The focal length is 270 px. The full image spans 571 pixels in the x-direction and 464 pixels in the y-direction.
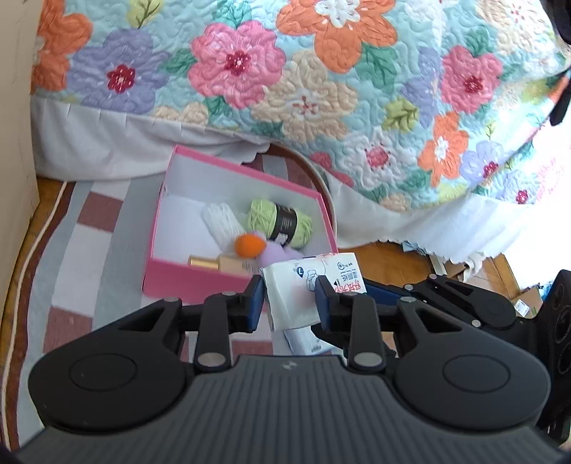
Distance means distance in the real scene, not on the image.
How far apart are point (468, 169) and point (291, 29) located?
46.5 centimetres

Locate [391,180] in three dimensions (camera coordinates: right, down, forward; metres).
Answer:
(0.198, -0.078, 0.480)

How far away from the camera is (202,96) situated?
0.400m

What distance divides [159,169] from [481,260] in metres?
1.151

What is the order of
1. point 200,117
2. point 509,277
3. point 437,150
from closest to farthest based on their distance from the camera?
point 200,117 < point 437,150 < point 509,277

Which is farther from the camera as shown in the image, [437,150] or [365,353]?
[437,150]

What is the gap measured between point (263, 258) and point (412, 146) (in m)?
0.322

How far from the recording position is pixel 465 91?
1.288 feet

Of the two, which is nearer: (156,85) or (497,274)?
(156,85)

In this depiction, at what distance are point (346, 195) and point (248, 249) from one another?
0.238 metres

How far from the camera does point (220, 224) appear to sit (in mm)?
440

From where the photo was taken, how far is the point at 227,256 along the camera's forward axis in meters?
0.407

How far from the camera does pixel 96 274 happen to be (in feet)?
0.962

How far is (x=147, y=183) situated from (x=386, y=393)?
0.483 m

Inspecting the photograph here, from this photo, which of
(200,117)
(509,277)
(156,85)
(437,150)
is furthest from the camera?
(509,277)

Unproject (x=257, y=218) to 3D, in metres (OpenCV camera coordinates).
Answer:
(-0.052, -0.004, 0.453)

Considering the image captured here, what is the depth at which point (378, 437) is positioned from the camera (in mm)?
36

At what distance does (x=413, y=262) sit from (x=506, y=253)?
63.88 inches

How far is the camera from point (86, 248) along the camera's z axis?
0.995ft

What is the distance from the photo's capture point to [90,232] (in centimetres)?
32.0

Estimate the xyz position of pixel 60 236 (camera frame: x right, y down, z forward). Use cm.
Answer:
(-33.3, 2.3, 28.4)

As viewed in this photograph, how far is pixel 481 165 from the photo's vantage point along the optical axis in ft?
1.571
